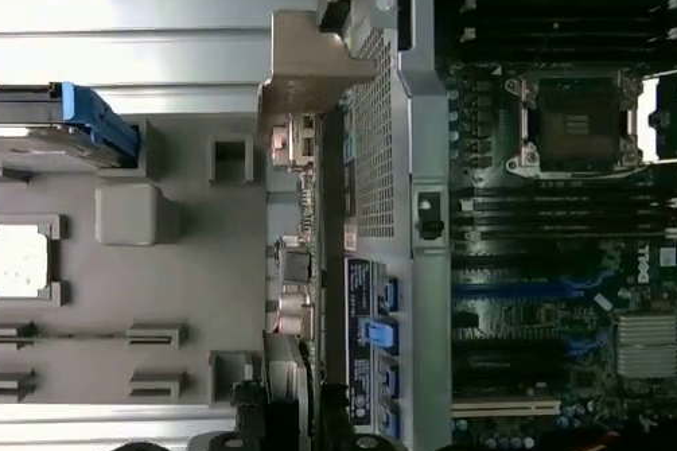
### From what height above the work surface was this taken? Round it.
39 cm

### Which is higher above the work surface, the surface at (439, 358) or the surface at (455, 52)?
the surface at (439, 358)

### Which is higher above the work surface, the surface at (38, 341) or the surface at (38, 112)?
the surface at (38, 112)

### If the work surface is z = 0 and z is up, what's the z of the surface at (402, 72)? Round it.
15 cm

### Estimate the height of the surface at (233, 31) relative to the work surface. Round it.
0 cm

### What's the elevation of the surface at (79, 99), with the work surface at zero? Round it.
16 cm

